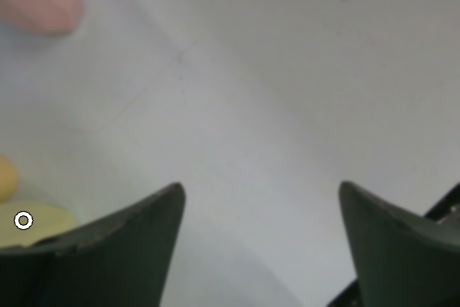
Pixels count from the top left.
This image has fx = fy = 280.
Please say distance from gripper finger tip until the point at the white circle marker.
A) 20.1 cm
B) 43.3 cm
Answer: A)
